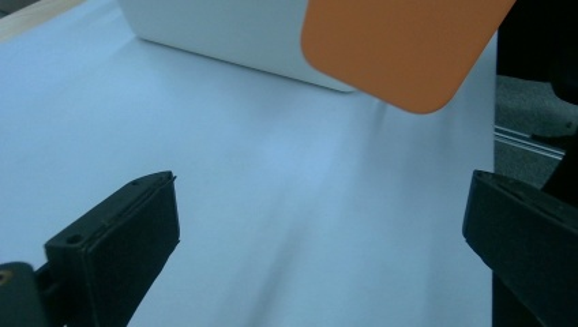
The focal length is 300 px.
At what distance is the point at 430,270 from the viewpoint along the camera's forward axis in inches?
7.36

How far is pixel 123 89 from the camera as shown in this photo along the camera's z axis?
28.2 cm

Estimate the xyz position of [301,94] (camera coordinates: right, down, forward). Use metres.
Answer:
(0.012, -0.066, 0.284)

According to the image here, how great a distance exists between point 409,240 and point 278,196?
9.5 cm

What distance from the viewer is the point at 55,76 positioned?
0.950 ft

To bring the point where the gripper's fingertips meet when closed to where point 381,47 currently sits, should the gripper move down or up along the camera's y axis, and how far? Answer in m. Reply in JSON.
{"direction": "up", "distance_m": 0.056}

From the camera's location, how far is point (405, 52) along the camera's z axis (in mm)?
120

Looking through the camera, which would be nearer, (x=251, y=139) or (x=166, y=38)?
(x=251, y=139)

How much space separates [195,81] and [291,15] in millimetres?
114

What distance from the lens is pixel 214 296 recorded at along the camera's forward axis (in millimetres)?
175

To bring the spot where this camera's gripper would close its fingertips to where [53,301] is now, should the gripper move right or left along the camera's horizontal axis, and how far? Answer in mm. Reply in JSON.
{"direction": "left", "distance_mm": 52}

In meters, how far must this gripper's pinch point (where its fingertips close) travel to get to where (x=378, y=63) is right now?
0.06

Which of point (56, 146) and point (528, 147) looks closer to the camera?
point (56, 146)

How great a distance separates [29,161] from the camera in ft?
0.75

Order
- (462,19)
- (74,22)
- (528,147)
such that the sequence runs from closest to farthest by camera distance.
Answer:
(462,19) < (74,22) < (528,147)

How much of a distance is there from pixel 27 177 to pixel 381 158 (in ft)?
0.89

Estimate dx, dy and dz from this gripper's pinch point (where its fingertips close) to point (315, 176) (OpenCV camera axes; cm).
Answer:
(1.1, 0.2, 11.4)

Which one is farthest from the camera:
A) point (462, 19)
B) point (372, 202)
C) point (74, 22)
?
point (74, 22)

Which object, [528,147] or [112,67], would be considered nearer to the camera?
[112,67]

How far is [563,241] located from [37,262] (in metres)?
0.25

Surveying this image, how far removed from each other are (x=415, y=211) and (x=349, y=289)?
0.08 metres

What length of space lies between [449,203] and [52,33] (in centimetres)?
44.2

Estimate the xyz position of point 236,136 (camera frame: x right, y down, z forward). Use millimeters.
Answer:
(-45, -23, 250)

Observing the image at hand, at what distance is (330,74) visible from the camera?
14.0 centimetres

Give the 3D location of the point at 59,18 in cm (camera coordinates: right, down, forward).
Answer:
(-27.7, -17.5, 35.4)

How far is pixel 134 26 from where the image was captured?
12.33 inches

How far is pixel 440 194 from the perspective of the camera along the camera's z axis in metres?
0.22
